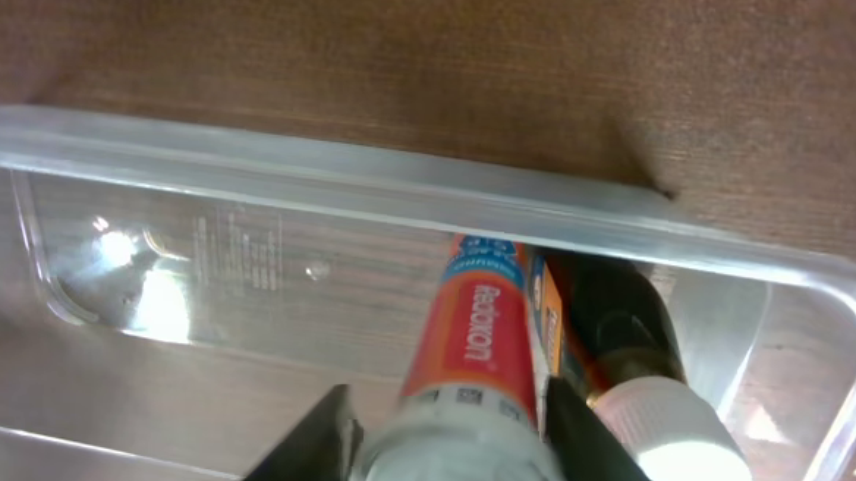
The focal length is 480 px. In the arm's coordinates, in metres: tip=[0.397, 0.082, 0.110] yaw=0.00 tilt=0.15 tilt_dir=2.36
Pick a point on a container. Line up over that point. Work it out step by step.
Container: pixel (263, 273)
Where the gripper would land: (459, 230)
Error right in the image ≈ -0.092 m
Error up in the image ≈ -0.026 m
Image right, in the arm's axes = (cos(yaw), sin(yaw)) = (cos(0.00), sin(0.00)) = (1.000, 0.000)
Image up, in the arm's axes = (-sin(yaw), cos(yaw)) = (0.000, 1.000)
Move = error right * image right + error up * image up = -0.092 * (1.000, 0.000) + (-0.026) * (0.000, 1.000) = (-0.092, -0.026) m
New position = tip + move = (0.397, 0.082) + (-0.092, -0.026) = (0.305, 0.056) m
Length of the move = sqrt((-0.092)^2 + (-0.026)^2) = 0.096 m
Lined up to begin with (within 0.02 m)? 0.096 >= 0.02, so no
